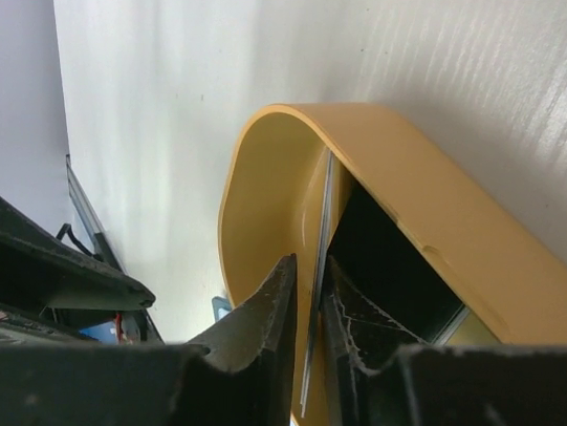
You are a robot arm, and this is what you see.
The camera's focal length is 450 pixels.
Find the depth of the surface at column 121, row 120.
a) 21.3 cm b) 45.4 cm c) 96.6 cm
b)
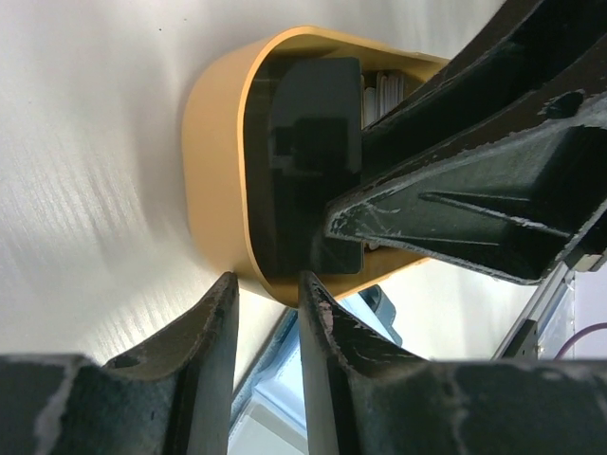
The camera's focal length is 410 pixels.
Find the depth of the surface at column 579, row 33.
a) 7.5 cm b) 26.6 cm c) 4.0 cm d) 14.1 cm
d)
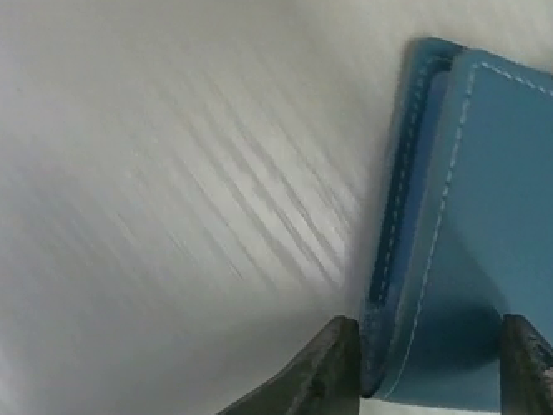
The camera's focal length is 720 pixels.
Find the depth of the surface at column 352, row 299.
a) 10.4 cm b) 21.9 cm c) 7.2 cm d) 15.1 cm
d)
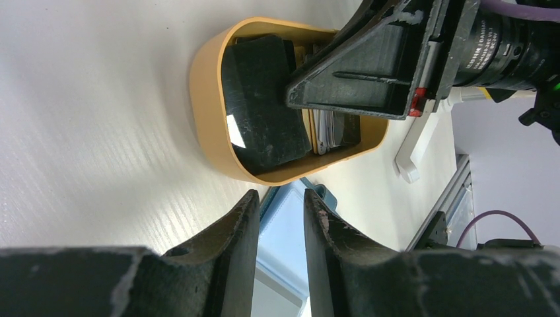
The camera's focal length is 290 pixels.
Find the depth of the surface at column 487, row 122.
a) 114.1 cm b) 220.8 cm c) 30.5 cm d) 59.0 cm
d)
